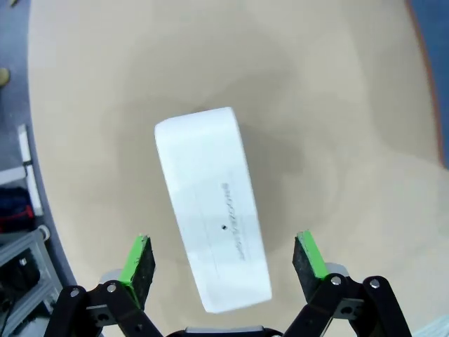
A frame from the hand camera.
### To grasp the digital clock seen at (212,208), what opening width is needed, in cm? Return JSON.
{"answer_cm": 4.6}

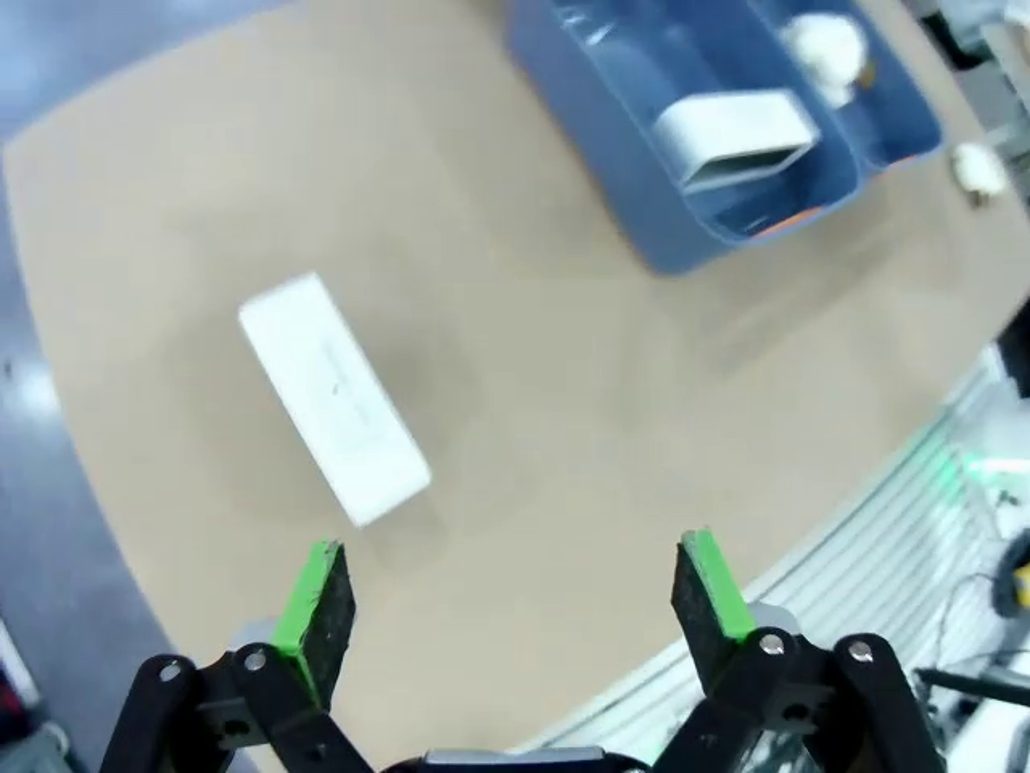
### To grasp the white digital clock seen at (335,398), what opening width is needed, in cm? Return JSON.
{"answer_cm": 4.8}

